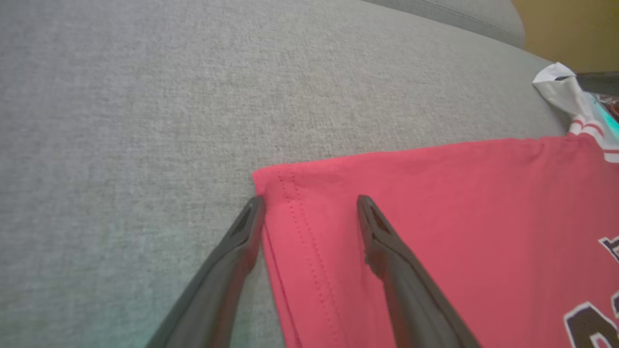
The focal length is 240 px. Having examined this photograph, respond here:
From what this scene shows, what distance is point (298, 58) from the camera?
0.142m

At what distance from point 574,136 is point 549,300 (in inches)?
6.61

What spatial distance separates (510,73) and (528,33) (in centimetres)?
52.0

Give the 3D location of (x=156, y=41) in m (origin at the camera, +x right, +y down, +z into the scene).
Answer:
(-0.079, -0.074, 0.119)

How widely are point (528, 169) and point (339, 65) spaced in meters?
0.148

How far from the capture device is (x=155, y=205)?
3.46 inches

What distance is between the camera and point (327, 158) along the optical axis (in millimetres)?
118

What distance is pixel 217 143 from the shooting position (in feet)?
0.343

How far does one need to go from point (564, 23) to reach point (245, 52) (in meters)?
0.750

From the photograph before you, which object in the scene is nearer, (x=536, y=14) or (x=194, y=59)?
(x=194, y=59)

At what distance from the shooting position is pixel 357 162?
0.121 metres

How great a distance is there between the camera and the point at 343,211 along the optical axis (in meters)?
0.108

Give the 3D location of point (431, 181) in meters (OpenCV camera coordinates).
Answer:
(0.067, -0.002, 0.130)

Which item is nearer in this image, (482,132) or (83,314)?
(83,314)

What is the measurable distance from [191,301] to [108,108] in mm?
91

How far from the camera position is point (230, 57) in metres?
0.127

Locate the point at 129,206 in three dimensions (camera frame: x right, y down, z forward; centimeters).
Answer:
(-6.6, 0.8, 8.5)

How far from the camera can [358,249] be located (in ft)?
0.333

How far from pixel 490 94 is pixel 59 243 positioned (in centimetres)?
27.7

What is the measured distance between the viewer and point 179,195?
0.300 feet

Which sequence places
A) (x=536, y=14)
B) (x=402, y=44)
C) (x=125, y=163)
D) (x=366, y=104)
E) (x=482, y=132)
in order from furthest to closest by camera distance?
(x=536, y=14) > (x=402, y=44) > (x=482, y=132) > (x=366, y=104) > (x=125, y=163)

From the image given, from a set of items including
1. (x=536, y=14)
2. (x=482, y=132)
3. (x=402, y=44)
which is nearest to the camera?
(x=482, y=132)

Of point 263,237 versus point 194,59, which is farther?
point 194,59
